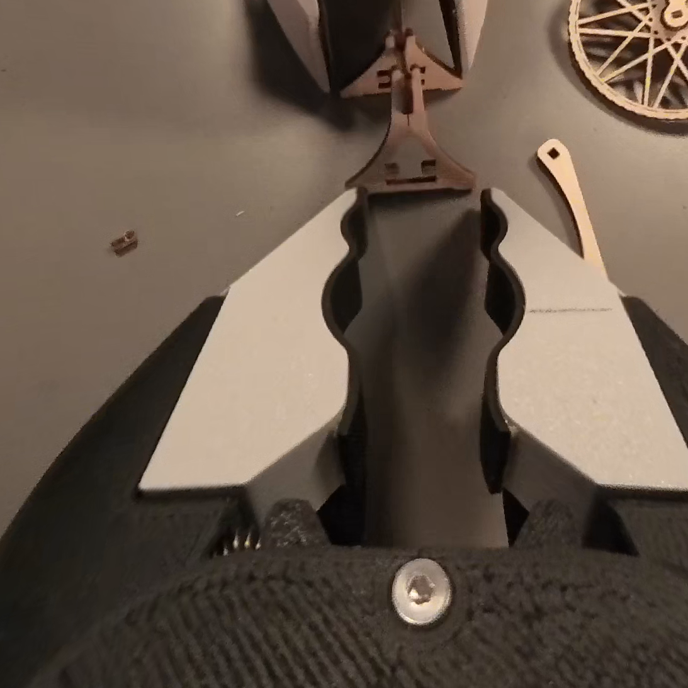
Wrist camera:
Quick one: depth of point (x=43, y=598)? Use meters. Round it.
Maybe 0.07 m.
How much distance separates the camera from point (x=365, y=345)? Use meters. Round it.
Somewhere near 0.15 m.
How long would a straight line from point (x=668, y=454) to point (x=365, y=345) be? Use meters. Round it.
Around 0.09 m.
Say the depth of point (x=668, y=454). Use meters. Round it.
That's 0.07 m.
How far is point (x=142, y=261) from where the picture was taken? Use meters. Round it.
0.16 m.
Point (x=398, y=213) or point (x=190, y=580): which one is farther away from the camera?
Point (x=398, y=213), by depth.
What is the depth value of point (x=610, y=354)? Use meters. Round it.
0.08 m or so.
